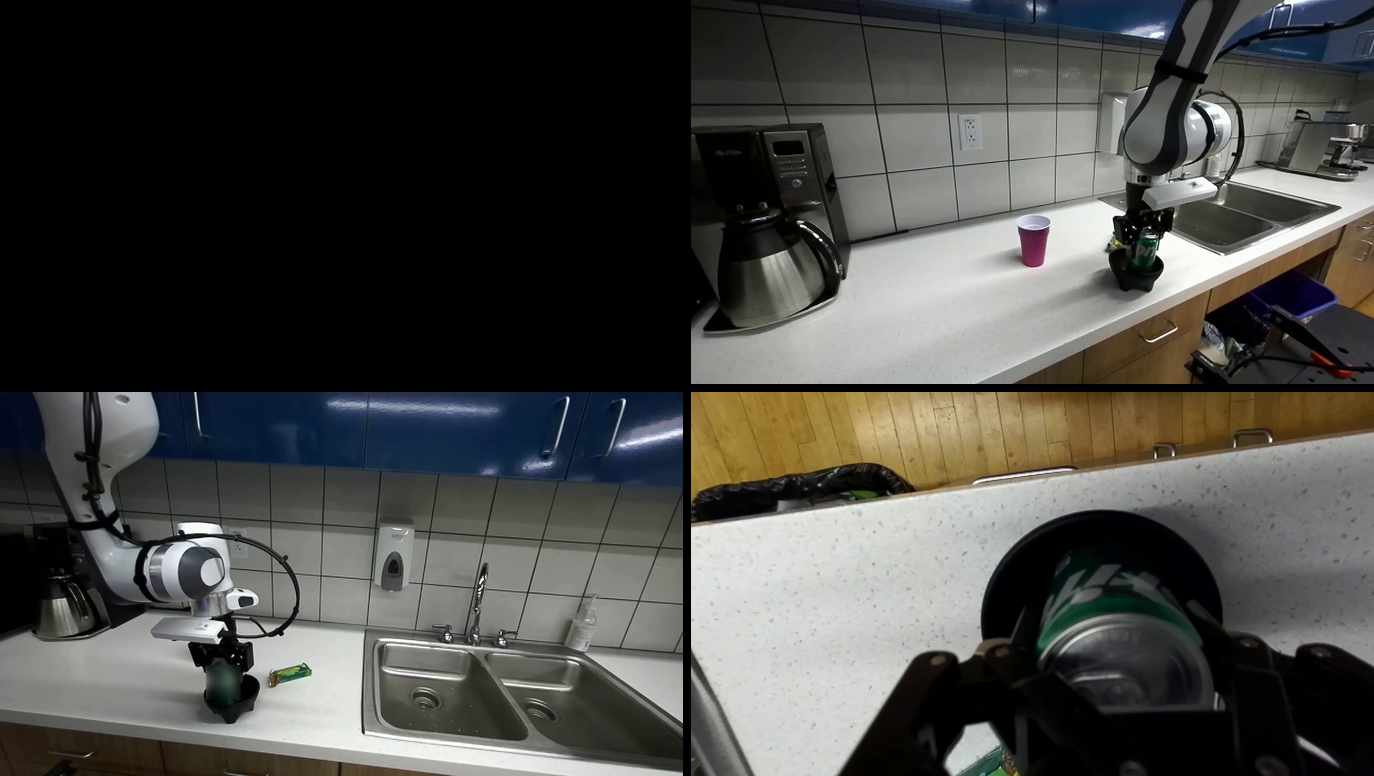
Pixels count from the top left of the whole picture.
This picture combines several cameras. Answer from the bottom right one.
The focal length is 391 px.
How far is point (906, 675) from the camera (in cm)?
11.0
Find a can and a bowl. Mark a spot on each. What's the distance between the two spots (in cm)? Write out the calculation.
Can: pixel (1128, 648), depth ≈ 13.0 cm
Bowl: pixel (1014, 576), depth ≈ 21.5 cm
Offset across the image ≈ 5.0 cm
Depth offset = 21.5 - 13.0 = 8.5 cm
Distance = √(offset across the image² + depth offset²) = √(5.0² + 8.5²) = 9.9 cm
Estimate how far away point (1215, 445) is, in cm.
101.2
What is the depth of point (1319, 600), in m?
0.253
